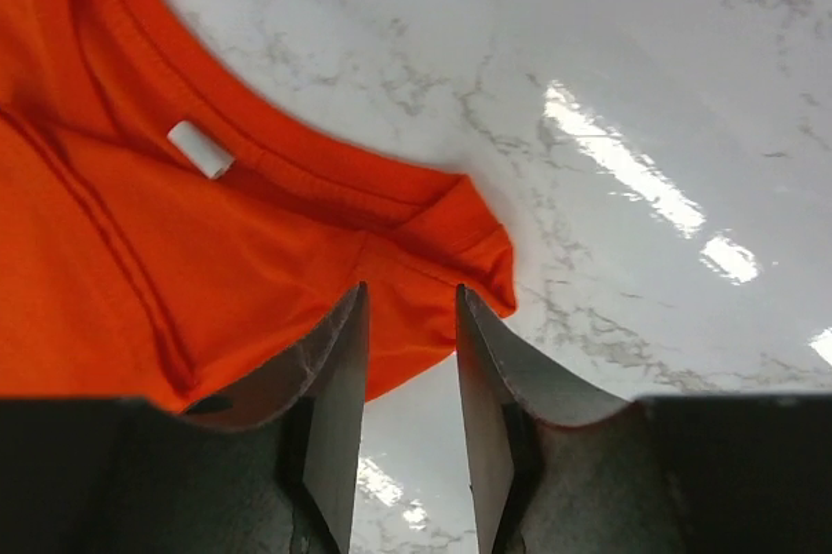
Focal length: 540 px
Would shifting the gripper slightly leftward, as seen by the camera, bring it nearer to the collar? yes
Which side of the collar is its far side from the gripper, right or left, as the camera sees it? left
